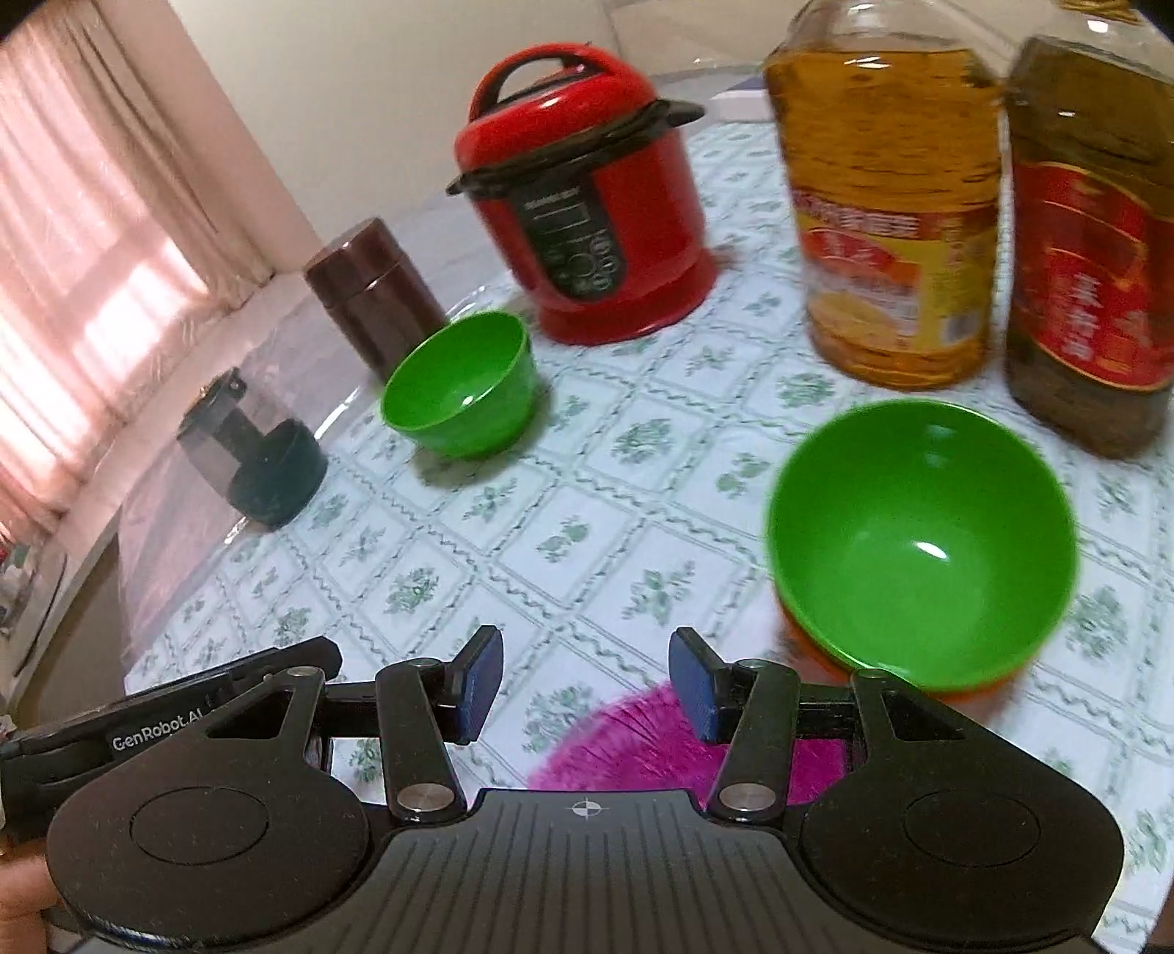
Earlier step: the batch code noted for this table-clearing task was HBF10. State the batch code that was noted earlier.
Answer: The batch code noted earlier was HBF10.
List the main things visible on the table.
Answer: The table holds a red electric cooker, green bowls, two large bottles, a brown canister, a clear container with a dark green base and a magenta round item.
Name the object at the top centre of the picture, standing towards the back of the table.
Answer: A red electric pressure cooker
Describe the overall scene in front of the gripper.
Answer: A table with a green-and-white patterned cloth holds kitchen items, including a red cooker, green bowls and large bottles of amber and dark liquid. A black gripper is in the foreground above a bright magenta round item. Light comes through a curtained window on the left.
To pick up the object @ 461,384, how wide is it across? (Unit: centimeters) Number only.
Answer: 12.5
